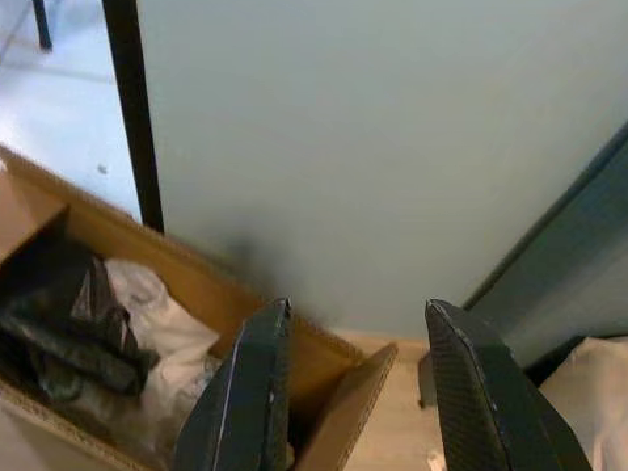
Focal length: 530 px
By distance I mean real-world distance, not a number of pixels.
[request] How far is the spot at pixel (365, 110) away from the spot at pixel (391, 83)? Round it.
[reply] 3 cm.
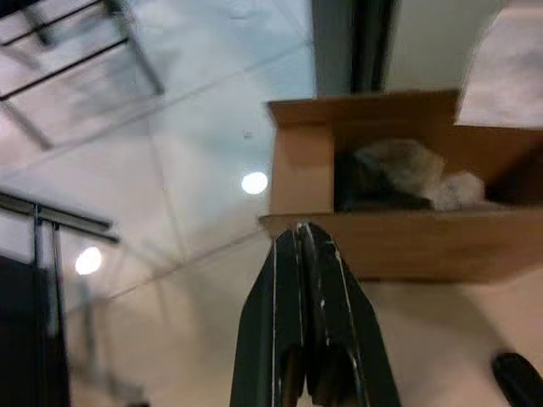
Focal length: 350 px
[request] How far is the spot at pixel (400, 50) away from the spot at pixel (380, 75)? Round it.
[reply] 4 cm.
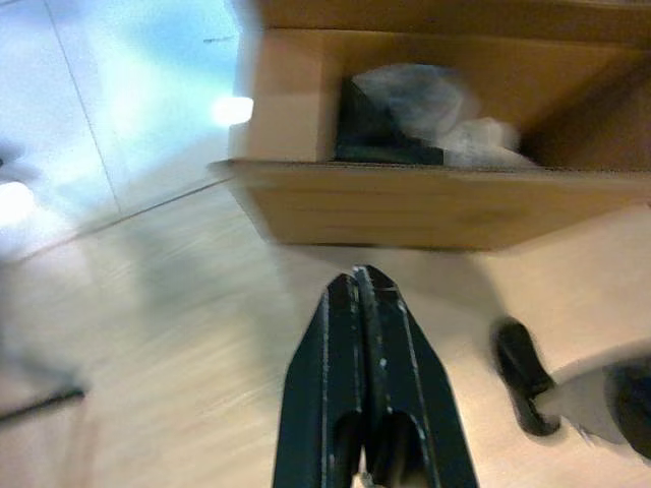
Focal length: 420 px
[request] How far is the spot at pixel (633, 402) away from the spot at pixel (191, 444)? Round it.
[reply] 58 cm.
